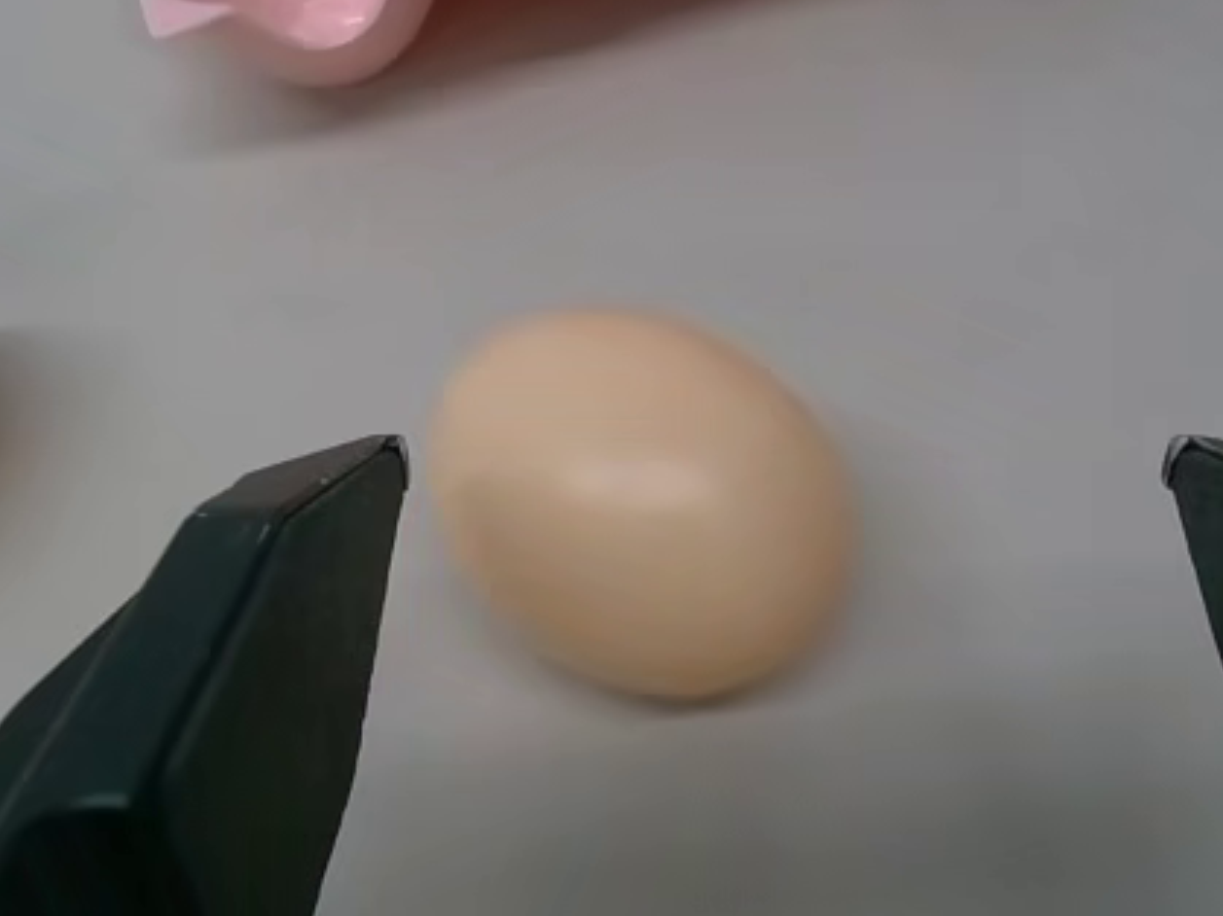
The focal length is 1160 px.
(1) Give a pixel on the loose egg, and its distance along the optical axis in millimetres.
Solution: (646, 497), 117 mm
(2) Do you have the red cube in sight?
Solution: No.
